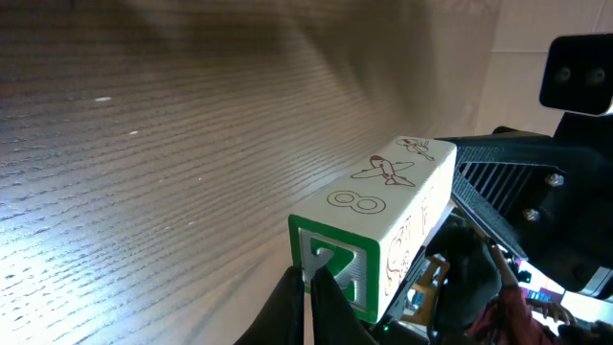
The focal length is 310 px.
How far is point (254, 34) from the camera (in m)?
0.171
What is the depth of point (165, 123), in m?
0.144
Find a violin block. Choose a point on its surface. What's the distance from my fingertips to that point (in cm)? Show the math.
Where the fingertips would meet: pixel (305, 283), depth ≈ 9.5 cm
Violin block: pixel (362, 223), depth ≈ 9.3 cm
Ahead = object depth - fingertip depth = 9.3 - 9.5 = -0.2 cm
Right of the fingertips ≈ 1.7 cm
Down from the fingertips ≈ -1.9 cm
Distance = √(ahead² + right² + down²) = √((-0.2)² + 1.7² + (-1.9)²) = 2.6 cm
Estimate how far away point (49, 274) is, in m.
0.121
